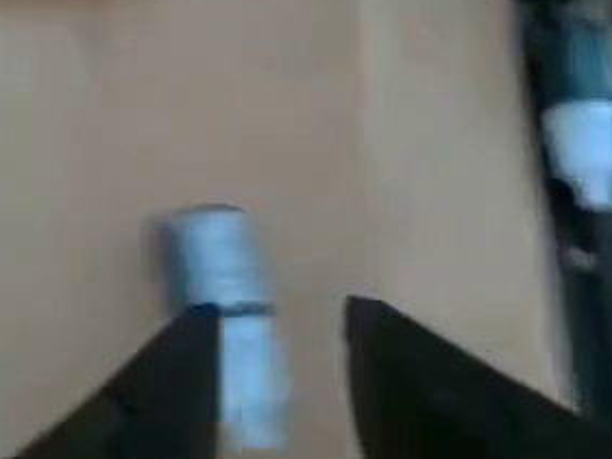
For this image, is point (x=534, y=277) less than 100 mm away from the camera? no
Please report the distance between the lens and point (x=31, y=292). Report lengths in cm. 14.8 cm
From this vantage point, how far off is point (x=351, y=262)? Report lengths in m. 0.174 m
